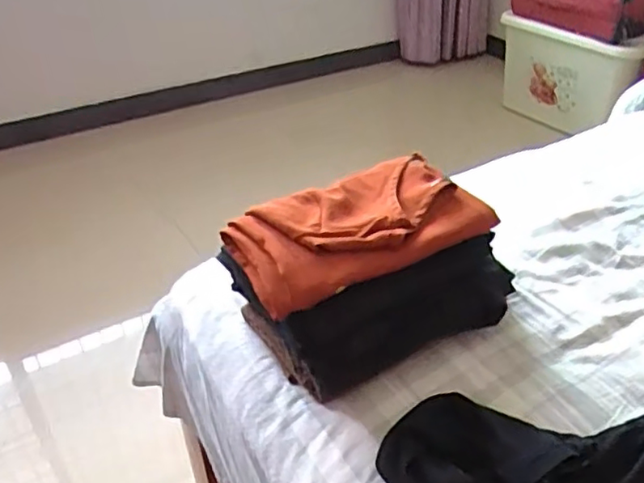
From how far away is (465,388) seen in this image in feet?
2.07

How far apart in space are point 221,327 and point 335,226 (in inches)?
8.33

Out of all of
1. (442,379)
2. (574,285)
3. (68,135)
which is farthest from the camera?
(68,135)

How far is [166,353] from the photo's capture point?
845 mm

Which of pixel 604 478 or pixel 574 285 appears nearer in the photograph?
pixel 604 478

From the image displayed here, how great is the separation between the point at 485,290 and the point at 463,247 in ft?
0.17

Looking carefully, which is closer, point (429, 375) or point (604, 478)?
point (604, 478)

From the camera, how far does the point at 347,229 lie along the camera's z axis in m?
0.64

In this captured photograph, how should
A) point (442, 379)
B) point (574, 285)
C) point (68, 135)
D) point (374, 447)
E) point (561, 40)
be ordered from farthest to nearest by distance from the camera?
point (68, 135) > point (561, 40) > point (574, 285) > point (442, 379) > point (374, 447)

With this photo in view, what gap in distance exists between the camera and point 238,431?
0.67 meters

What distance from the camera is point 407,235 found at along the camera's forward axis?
25.14 inches

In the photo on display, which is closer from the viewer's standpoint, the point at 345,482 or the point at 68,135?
the point at 345,482

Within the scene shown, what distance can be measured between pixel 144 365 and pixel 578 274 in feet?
2.12

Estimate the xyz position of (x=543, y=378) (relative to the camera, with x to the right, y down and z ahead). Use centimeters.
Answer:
(23.3, 14.4, 63.6)

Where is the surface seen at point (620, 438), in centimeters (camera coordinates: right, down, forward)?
(27.1, 17.9, 54.6)

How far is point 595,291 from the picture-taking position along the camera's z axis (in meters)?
0.76

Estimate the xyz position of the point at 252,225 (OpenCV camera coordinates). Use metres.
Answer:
(-0.073, -0.017, 0.651)

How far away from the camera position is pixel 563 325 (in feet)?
2.29

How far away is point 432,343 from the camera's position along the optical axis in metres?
0.69

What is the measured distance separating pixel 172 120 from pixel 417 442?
232.7 centimetres

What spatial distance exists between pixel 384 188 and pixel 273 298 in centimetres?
21.1

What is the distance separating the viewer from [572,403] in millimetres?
605

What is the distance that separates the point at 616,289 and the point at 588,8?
1.76m
